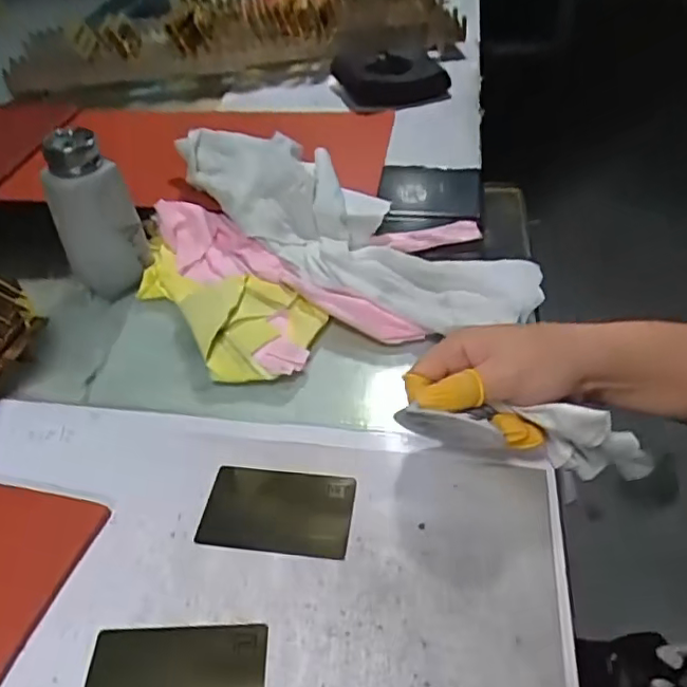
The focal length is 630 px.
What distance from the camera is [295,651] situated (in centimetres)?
30.2

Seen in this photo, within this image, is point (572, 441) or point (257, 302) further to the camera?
point (257, 302)

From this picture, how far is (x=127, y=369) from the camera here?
46.2 cm

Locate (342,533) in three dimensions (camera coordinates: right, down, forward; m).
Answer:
(0.000, 0.105, 0.346)

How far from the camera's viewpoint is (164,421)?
16.48 inches

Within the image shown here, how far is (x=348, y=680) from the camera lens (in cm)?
29.0

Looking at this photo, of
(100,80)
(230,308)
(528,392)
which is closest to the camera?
(528,392)

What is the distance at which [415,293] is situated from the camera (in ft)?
1.58

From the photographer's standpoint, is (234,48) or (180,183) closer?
(180,183)

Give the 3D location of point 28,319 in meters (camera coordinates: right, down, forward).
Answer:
(-0.239, -0.018, 0.473)

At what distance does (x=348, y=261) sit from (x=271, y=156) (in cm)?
13.1

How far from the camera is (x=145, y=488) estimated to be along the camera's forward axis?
0.38 m

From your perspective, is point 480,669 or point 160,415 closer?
point 480,669

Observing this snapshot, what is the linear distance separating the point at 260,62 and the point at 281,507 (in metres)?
0.65

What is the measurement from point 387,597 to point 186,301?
0.28 m

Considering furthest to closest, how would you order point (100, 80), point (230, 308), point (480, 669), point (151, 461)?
point (100, 80), point (230, 308), point (151, 461), point (480, 669)

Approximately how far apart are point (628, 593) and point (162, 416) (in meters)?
0.89

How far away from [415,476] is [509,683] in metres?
0.12

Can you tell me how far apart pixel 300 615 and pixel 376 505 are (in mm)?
74

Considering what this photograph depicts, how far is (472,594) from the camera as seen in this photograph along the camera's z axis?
315mm

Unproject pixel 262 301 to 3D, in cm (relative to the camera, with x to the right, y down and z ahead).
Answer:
(-6.5, -3.3, 50.0)

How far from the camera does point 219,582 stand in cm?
33.0

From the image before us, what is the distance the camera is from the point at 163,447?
0.40 meters
